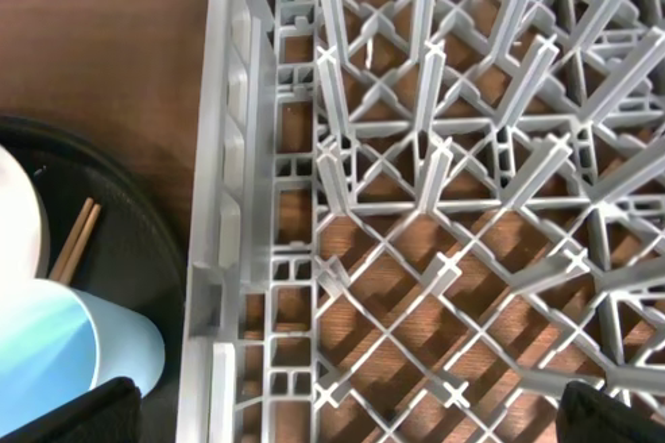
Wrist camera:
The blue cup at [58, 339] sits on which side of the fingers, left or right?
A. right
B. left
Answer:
B.
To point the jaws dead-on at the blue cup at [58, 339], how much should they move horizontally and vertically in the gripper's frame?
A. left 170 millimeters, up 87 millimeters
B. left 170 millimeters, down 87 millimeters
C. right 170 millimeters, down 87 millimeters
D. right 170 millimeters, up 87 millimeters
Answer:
B.
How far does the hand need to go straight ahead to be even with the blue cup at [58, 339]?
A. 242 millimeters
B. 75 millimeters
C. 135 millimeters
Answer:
C.
